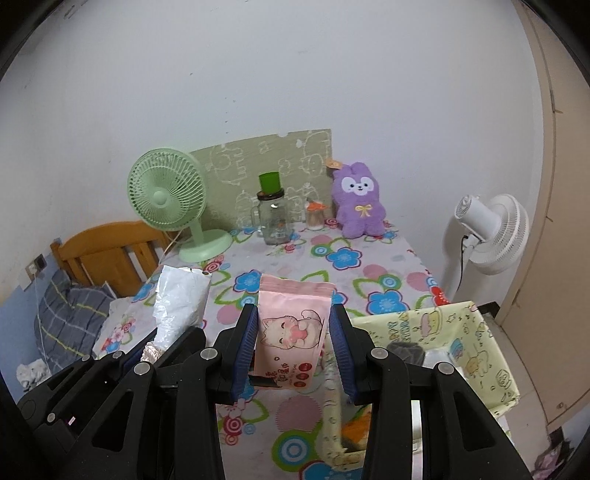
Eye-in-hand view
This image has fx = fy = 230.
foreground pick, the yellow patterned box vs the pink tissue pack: the pink tissue pack
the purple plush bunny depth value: 22.2 inches
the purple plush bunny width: 5.2 inches
